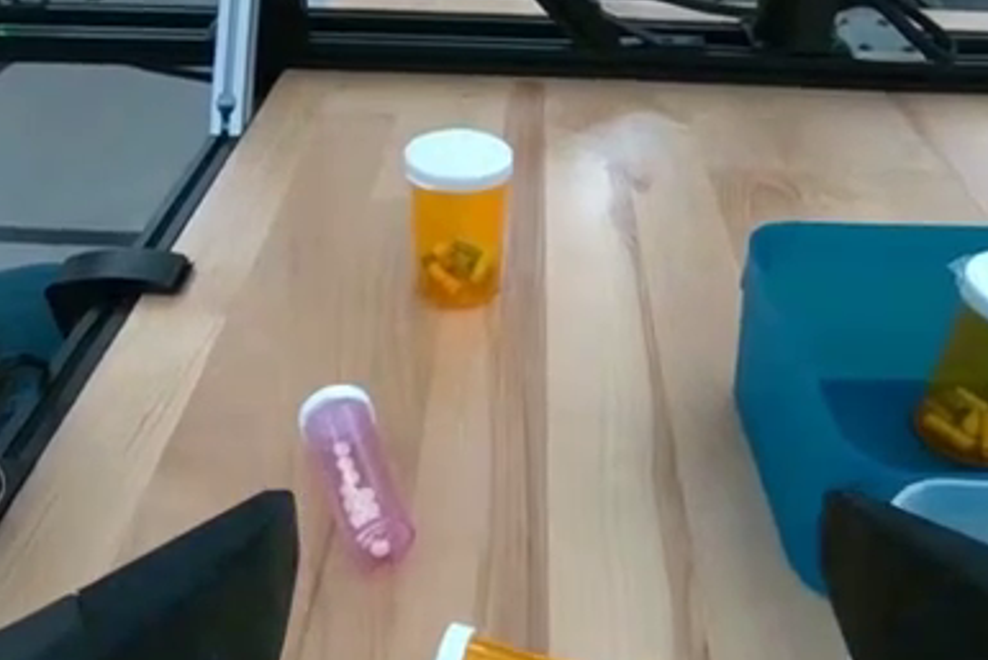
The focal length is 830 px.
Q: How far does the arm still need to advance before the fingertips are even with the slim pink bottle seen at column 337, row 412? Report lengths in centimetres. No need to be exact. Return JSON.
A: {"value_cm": 17}
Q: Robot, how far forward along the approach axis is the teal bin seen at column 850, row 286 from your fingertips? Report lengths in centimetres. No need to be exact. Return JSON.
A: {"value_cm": 21}
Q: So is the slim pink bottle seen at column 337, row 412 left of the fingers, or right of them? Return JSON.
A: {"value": "left"}
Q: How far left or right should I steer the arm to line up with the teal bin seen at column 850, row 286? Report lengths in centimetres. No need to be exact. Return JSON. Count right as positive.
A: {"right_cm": 13}
